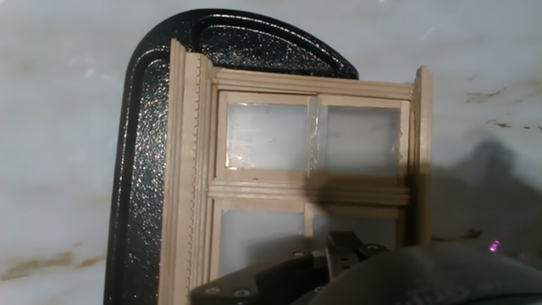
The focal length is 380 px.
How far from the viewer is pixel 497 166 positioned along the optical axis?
257mm

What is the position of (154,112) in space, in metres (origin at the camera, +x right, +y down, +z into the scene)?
(-0.072, -0.025, 0.227)

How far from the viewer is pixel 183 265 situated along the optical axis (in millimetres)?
205

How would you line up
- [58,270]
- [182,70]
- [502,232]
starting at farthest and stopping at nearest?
[502,232] → [58,270] → [182,70]

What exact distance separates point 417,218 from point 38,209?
221 mm

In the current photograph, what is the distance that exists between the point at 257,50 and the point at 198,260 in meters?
0.127

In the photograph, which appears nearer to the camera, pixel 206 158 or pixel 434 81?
pixel 206 158

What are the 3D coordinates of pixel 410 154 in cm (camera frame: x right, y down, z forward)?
(7.6, 0.0, 21.8)

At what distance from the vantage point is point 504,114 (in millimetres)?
260

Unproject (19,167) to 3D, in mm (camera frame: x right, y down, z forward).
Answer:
(-155, 8, 232)

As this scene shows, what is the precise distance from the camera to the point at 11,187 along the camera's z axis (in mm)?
230

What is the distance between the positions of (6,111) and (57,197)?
0.061 meters

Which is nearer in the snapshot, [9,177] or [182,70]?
[182,70]

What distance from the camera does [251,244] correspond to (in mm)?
229

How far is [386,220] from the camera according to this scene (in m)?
0.227

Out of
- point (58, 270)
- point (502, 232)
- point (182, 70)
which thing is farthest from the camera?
point (502, 232)

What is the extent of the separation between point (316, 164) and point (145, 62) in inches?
4.63

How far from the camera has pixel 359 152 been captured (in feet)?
0.808

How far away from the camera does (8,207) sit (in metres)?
0.229

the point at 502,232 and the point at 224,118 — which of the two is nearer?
the point at 224,118

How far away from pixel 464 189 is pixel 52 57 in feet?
0.906

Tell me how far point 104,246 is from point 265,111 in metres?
0.127

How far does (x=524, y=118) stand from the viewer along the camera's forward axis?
0.855ft
